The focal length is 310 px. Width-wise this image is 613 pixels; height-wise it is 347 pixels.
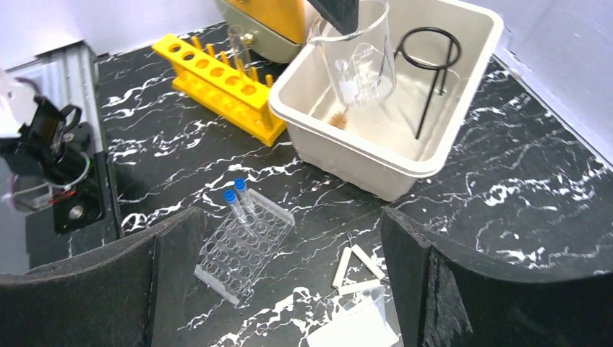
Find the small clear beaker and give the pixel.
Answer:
(358,61)

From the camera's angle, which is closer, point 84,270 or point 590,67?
point 84,270

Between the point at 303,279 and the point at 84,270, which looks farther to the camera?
the point at 303,279

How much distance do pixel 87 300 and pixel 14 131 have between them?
421mm

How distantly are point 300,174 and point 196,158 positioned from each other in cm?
17.3

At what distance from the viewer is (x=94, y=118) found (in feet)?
1.825

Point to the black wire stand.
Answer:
(430, 65)

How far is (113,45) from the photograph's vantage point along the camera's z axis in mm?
674

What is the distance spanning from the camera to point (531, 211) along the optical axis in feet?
1.452

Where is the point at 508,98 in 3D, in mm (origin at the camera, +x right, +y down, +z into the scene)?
(349, -135, 538)

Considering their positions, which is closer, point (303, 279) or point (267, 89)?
point (303, 279)

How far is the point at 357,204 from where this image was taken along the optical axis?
458 mm

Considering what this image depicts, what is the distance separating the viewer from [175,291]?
4.53 inches

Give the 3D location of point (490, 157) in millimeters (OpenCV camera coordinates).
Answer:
(286, -30, 486)

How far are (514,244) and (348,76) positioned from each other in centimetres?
34.0

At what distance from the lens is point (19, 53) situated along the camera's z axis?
2.011 feet

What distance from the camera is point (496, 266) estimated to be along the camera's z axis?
2.96 inches

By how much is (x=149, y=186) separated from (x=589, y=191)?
66.0 centimetres

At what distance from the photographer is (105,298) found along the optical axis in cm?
7.4
